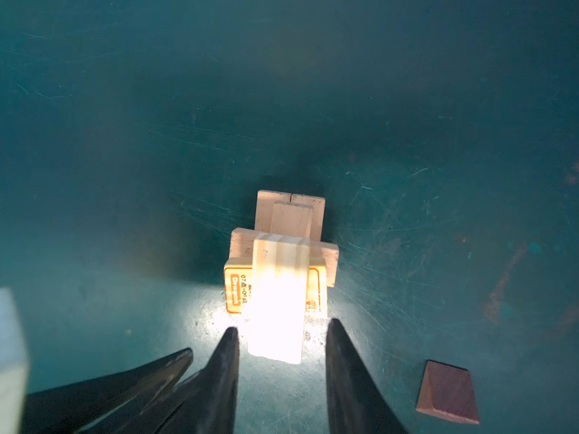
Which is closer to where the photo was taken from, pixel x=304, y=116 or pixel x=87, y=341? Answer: Pixel x=304, y=116.
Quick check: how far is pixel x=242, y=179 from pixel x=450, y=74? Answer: 16.1 centimetres.
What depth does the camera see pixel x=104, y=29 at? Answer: 18.1 centimetres.
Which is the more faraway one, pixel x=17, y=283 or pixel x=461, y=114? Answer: Pixel x=17, y=283.
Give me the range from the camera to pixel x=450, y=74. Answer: 16.9 centimetres.
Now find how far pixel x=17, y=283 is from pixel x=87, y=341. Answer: 9.2 centimetres.
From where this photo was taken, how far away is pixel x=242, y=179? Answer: 19.1 centimetres.
